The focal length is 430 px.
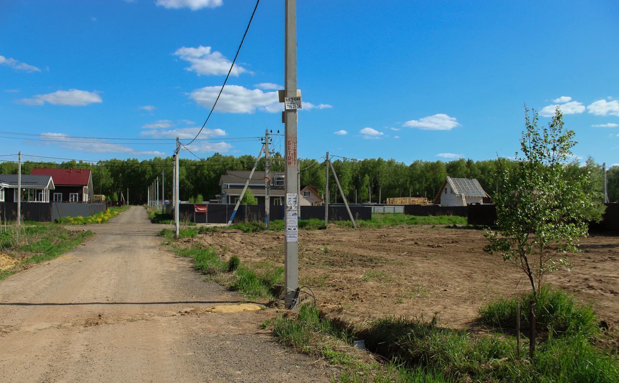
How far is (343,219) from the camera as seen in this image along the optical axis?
132 feet

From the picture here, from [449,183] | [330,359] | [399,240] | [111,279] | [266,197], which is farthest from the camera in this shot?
[449,183]

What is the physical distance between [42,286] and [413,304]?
856cm

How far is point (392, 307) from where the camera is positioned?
7.71m

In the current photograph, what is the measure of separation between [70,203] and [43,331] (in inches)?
1723

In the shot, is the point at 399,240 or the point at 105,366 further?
the point at 399,240

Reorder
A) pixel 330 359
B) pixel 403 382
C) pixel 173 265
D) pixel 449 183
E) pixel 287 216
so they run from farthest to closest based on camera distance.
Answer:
pixel 449 183
pixel 173 265
pixel 287 216
pixel 330 359
pixel 403 382

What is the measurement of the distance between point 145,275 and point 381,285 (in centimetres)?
658

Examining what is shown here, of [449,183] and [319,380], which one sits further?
[449,183]

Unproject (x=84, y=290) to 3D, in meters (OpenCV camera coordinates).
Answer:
(-5.09, 2.23, 9.70)

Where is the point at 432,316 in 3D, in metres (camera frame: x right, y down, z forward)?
(2.01, 2.05, 7.01)

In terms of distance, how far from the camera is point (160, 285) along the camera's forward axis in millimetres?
10508

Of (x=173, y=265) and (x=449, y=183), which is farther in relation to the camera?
(x=449, y=183)

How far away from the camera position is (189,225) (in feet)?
116

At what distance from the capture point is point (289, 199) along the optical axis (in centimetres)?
785

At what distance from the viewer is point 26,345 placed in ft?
18.1

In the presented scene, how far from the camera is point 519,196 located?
616 cm

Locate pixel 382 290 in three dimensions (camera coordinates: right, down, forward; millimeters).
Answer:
(1608, 2190, 9461)

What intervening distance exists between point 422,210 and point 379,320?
51.5 m

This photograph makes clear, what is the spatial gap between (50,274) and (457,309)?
35.9ft

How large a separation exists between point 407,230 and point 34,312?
27165 mm

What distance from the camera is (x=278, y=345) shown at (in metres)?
5.72

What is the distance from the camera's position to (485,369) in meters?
4.55
